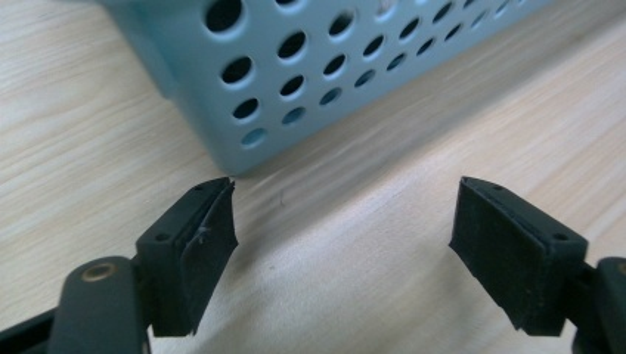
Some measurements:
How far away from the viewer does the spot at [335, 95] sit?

11.2 centimeters

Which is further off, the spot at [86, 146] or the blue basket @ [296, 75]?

the spot at [86, 146]

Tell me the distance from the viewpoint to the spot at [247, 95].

8.2 centimeters

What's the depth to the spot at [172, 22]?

5.5 centimeters

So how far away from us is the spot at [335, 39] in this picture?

8.5 centimeters

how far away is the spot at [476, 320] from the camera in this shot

10.4 centimeters

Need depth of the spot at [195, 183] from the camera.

12.0 centimeters

